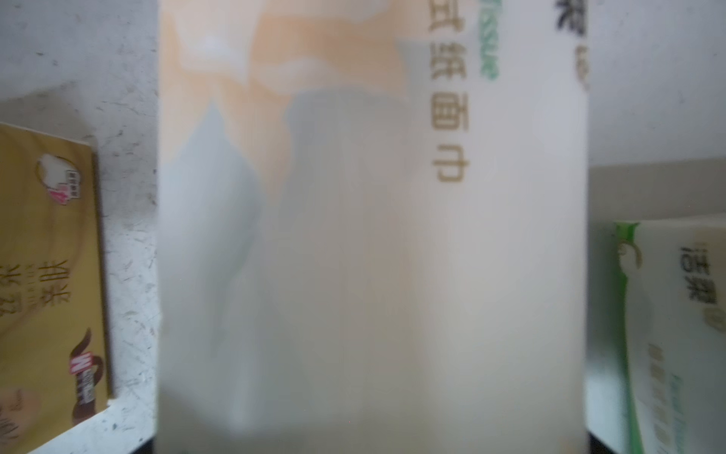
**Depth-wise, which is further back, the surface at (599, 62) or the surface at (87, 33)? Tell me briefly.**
The surface at (87, 33).

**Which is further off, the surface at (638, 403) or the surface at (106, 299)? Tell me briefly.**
I think the surface at (106, 299).

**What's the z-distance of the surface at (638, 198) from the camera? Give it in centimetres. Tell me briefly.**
I'd estimate 12.5 cm.

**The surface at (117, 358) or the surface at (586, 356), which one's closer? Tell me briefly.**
Going with the surface at (586, 356).

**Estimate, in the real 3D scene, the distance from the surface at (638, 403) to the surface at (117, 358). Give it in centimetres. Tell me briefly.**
roughly 28.7 cm

